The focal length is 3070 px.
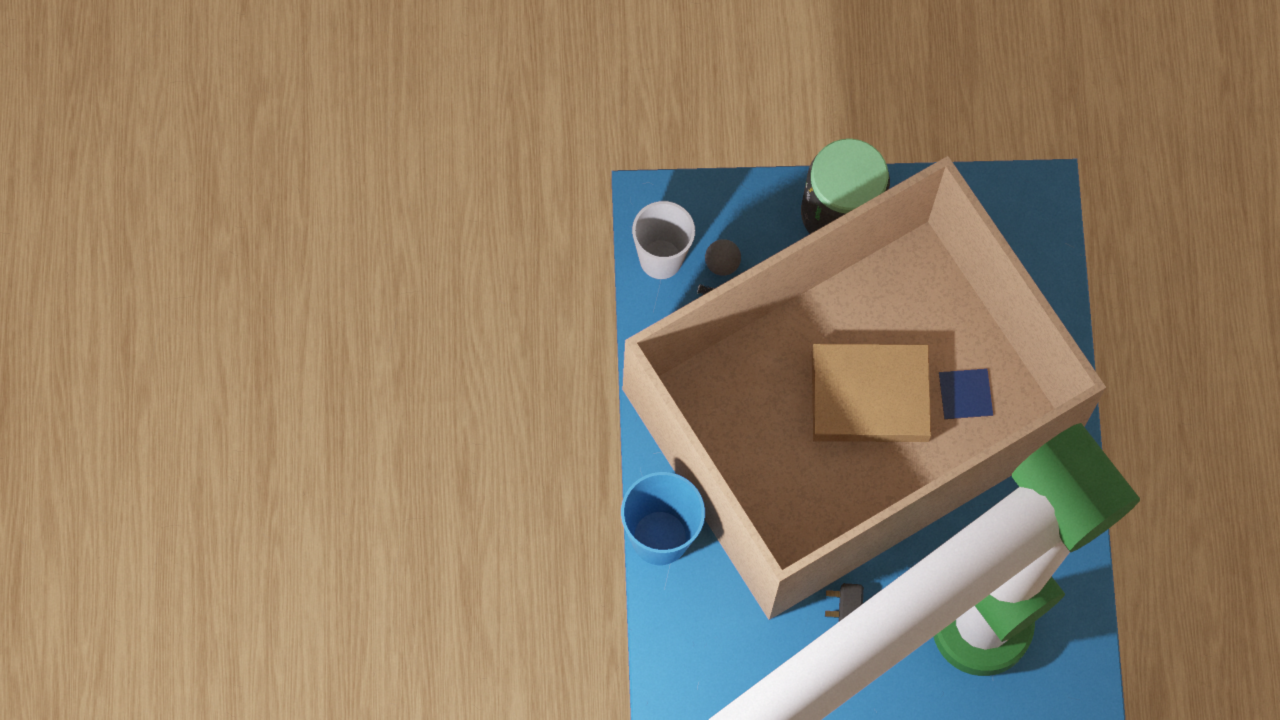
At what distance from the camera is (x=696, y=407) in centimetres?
333.7

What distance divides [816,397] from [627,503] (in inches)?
9.98

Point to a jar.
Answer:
(842,181)

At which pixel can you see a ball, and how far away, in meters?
[723,257], 3.354 meters

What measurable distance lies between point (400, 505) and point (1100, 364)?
948 mm

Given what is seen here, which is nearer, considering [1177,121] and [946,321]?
[946,321]

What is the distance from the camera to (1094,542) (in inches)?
130.06

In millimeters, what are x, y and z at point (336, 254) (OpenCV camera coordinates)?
(-407, -141, 4119)

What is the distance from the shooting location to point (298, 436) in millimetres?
4040

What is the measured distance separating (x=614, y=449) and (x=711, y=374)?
71.1 cm

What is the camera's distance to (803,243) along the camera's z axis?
3.22 meters

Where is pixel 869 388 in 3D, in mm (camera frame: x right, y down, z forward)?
(248, 31, 3320)

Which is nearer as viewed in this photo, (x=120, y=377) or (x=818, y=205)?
(x=818, y=205)

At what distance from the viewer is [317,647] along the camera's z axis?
3953mm

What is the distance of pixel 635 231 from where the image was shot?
3.31m

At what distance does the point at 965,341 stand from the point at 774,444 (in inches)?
9.55

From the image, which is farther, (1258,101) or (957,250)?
(1258,101)

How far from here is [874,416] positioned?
331.0 cm

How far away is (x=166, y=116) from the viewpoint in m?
4.17
